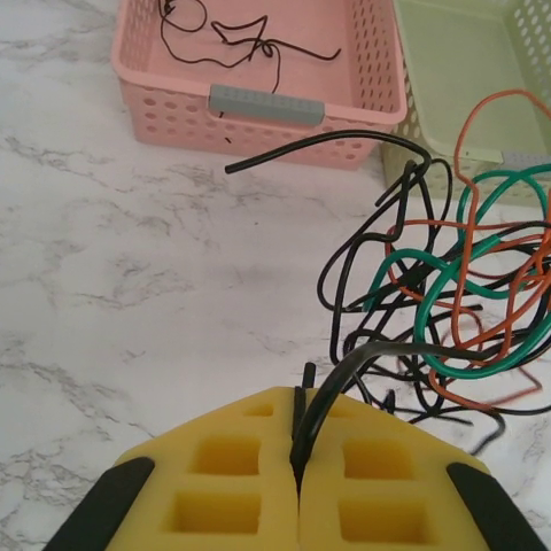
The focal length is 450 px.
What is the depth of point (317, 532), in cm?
5.2
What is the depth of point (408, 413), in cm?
33.0
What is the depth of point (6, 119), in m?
0.347
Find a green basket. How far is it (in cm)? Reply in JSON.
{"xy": [471, 51], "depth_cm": 50.0}
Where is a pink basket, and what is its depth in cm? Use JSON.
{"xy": [356, 91], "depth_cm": 42.3}
